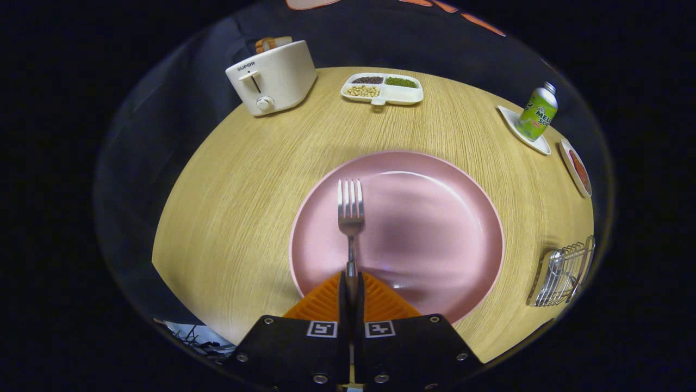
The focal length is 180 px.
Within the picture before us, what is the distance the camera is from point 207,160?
0.258 m

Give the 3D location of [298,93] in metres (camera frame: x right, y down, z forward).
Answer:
(-0.102, -0.238, 0.267)

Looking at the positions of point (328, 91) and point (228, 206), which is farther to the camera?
point (328, 91)

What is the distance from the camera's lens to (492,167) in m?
0.191

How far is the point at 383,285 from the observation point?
0.116 m

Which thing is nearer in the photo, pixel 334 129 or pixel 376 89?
pixel 334 129

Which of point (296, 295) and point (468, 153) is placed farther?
point (468, 153)

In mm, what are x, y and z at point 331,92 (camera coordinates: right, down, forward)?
(-44, -269, 308)

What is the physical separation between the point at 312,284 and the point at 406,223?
110mm

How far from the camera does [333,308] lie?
87mm

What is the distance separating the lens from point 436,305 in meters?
0.129

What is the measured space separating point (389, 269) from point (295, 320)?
107 millimetres

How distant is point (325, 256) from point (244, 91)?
343 millimetres

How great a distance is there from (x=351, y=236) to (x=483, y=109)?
408mm

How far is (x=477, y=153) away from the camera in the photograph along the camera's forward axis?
0.672ft

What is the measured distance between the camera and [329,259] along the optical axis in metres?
0.157

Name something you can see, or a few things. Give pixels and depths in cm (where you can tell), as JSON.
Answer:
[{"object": "wire cutlery holder", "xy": [563, 271]}, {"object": "pink plate", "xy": [435, 218], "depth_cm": 16.8}, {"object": "steel fork", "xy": [350, 218], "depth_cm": 16.5}, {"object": "white toaster", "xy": [272, 77]}, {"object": "green bottle", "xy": [538, 113]}]

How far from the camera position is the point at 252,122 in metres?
0.292
